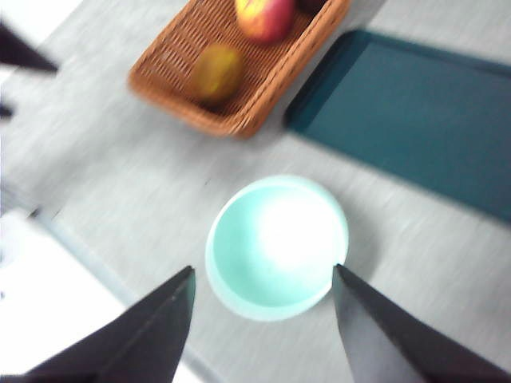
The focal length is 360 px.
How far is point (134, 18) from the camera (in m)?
0.603
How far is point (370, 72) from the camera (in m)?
0.409
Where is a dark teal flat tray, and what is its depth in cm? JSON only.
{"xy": [416, 112], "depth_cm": 36.9}
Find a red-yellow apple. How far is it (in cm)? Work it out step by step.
Location: (265, 15)
Edge pixels: (237, 21), (292, 21)
Span in pixels = 292 - 237 = 55 px
Real span ≈ 6.6 cm
Depth = focal length × real span / span in pixels = 360 × 6.6 / 55 = 43.2 cm
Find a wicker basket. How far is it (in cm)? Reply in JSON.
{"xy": [240, 67], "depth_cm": 43.3}
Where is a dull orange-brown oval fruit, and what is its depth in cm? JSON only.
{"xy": [216, 73], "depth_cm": 41.6}
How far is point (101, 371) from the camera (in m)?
0.067
